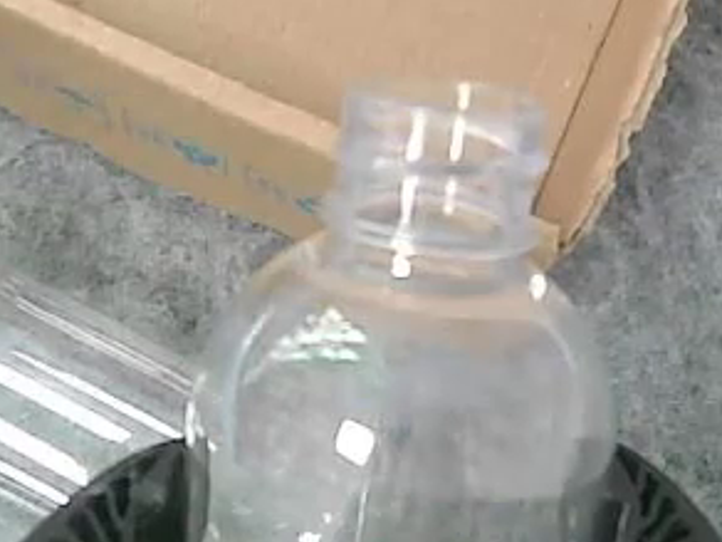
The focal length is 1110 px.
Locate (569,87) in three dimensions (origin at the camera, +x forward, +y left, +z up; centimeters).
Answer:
(23.9, -4.5, 3.9)

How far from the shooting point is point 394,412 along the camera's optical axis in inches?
5.18

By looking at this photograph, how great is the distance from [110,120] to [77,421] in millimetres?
59

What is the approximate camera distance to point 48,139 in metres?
0.240

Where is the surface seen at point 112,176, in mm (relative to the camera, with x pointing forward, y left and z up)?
(239, 53, 20)

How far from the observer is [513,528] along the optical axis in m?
0.133

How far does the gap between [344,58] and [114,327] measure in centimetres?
7.6

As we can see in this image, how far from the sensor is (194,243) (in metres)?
0.235

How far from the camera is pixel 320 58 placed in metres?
0.244

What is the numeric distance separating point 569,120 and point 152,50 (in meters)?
0.091

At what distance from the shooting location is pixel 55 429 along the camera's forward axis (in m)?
0.220

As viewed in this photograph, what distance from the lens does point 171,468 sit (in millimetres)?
130

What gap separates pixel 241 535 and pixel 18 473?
3.89 inches

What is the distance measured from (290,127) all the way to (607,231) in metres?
0.089

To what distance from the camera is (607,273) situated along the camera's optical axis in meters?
0.241

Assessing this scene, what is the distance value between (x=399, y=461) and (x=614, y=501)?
25mm

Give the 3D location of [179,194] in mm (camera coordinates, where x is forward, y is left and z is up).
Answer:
(239, 39, 16)

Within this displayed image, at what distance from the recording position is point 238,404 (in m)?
0.136
